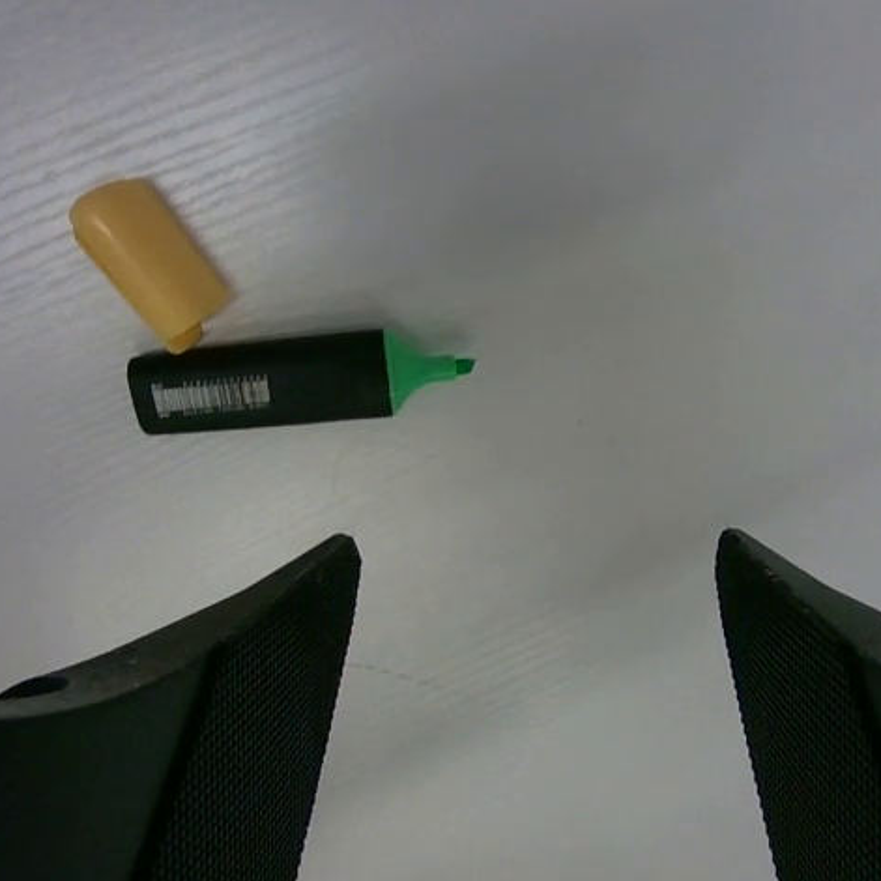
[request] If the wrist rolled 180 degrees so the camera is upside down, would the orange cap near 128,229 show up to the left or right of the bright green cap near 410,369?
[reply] right
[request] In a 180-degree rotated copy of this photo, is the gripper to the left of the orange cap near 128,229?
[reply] yes
